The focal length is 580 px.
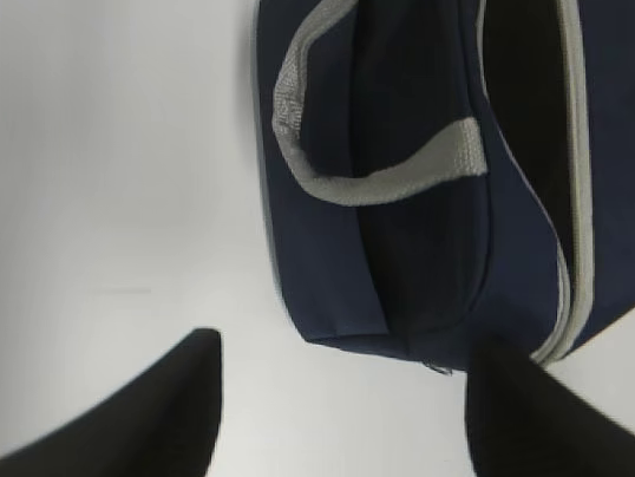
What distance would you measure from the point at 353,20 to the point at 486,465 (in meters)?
0.239

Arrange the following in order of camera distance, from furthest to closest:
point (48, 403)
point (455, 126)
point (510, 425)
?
point (48, 403), point (455, 126), point (510, 425)

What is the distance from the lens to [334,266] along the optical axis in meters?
0.326

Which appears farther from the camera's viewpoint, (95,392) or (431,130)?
(95,392)

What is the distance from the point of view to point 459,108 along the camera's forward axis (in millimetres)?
221

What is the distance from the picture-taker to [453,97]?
0.224m

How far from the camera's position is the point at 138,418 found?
0.271ft

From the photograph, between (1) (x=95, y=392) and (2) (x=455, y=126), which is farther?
(1) (x=95, y=392)

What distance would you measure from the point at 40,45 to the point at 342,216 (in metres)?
0.237

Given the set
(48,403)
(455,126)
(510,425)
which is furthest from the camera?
(48,403)

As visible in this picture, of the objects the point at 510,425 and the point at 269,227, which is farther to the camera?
the point at 269,227

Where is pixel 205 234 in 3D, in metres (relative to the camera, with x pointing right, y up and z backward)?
(-0.075, 0.003, -0.394)

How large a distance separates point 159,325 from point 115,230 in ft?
0.222

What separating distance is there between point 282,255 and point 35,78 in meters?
0.195

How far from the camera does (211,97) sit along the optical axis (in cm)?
40.7

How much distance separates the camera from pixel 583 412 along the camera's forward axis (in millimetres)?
86

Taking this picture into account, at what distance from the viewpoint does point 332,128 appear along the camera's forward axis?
1.014 ft

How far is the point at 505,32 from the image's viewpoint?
24.4 cm

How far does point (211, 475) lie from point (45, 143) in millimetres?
237

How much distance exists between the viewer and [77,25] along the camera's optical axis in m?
0.394

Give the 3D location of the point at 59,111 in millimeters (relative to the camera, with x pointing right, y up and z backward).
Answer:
(-166, 82, -385)

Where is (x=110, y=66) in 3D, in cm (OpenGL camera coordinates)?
(-13.8, 11.5, -39.6)

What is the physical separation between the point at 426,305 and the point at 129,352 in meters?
0.210
